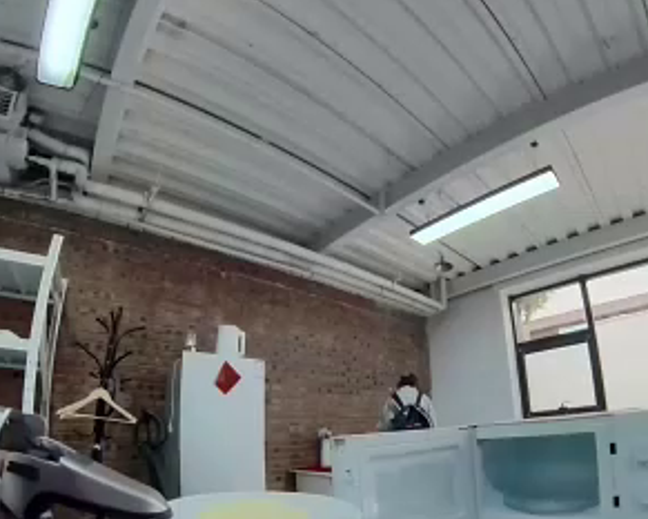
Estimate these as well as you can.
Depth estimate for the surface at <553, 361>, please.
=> Depth: 108.4 in.
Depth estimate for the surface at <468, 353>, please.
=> Depth: 135.4 in.
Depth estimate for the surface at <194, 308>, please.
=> Depth: 99.7 in.
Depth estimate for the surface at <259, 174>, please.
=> Depth: 100.5 in.
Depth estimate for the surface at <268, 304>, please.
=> Depth: 114.2 in.
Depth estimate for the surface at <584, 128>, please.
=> Depth: 70.6 in.
